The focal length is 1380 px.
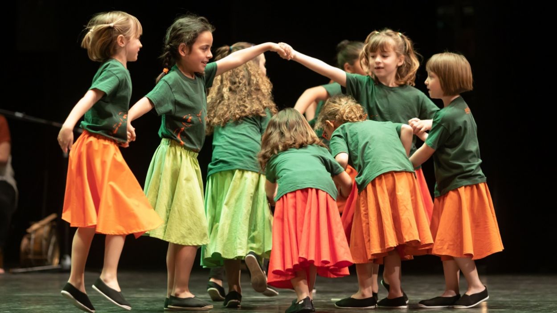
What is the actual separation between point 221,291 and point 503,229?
4554 millimetres

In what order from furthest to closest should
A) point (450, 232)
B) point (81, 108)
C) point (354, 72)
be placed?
point (354, 72)
point (450, 232)
point (81, 108)

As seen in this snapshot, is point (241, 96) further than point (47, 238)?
No

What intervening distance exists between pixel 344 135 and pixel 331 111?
0.24m

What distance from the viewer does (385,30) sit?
23.5 feet

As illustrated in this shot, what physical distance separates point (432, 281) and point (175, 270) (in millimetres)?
3827

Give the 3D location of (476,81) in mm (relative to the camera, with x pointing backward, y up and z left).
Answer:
(-10984, 597, -1579)

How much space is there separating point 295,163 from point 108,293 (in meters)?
1.04

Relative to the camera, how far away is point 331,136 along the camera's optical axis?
21.0ft

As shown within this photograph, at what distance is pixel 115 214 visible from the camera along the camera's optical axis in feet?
17.5

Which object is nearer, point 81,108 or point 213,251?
point 81,108

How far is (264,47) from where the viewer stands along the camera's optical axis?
665 centimetres

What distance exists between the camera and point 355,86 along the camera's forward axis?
698 centimetres

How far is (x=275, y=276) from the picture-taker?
561cm

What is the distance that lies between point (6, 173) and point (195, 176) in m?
5.00

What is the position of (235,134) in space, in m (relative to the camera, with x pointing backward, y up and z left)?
(-7.04, 0.11, 0.22)

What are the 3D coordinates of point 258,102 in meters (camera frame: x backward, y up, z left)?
(-7.18, 0.28, 0.10)

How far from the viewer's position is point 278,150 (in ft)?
19.8

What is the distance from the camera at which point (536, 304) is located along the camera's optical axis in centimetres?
630

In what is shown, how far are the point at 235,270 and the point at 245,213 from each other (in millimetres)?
291

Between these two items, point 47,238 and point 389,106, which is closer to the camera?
point 389,106

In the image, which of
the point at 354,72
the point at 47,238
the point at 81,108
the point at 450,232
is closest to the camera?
the point at 81,108

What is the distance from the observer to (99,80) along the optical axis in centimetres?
546
